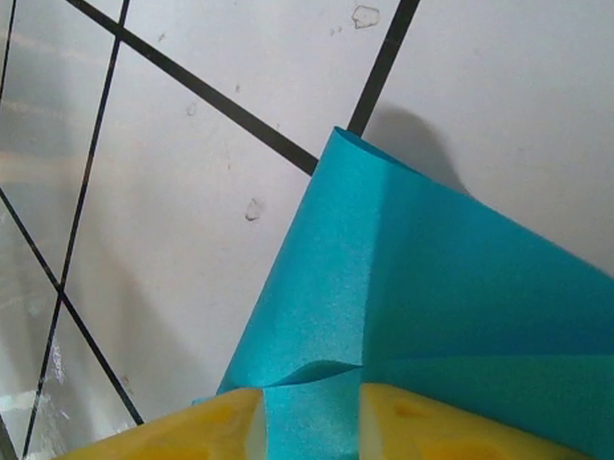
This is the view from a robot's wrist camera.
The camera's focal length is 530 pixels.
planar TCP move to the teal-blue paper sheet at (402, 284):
1.5 centimetres right and 2.4 centimetres up
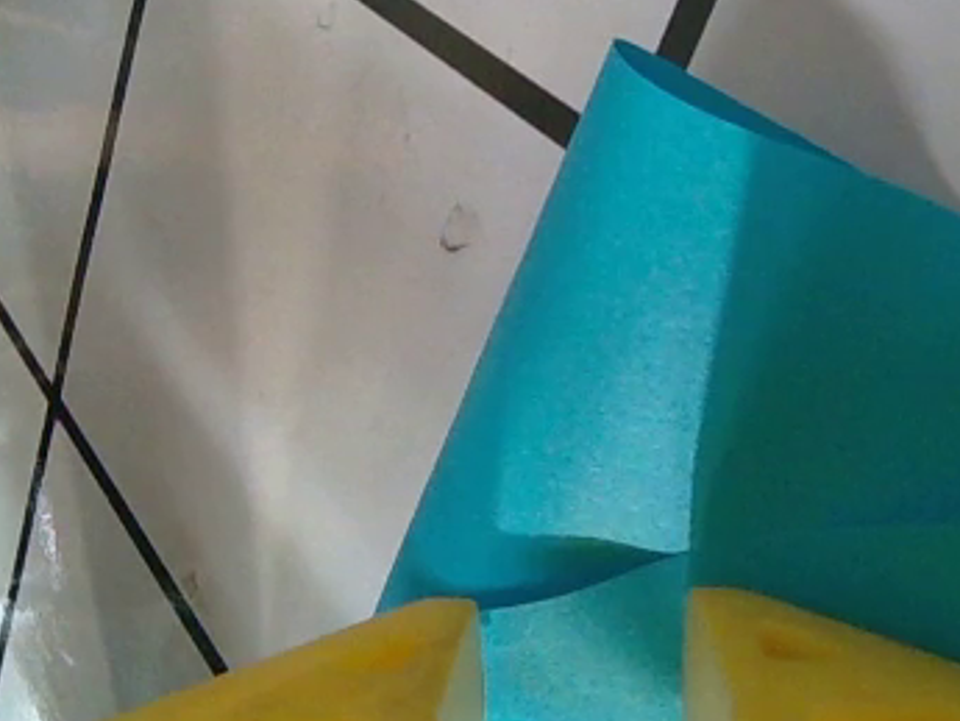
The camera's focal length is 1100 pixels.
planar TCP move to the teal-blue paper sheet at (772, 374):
1.5 centimetres right and 2.5 centimetres up
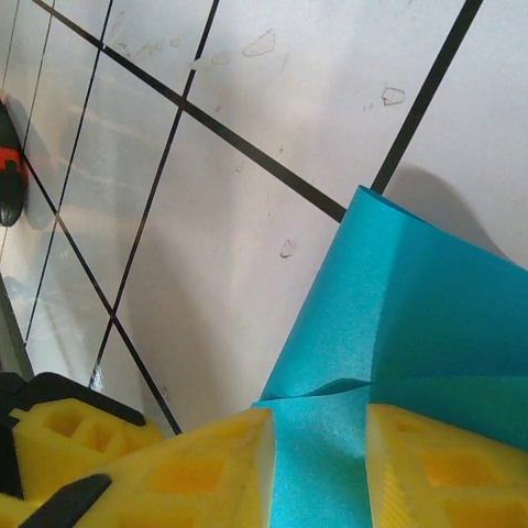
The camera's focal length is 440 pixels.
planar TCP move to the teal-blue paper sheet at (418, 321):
2.0 centimetres right and 2.4 centimetres up
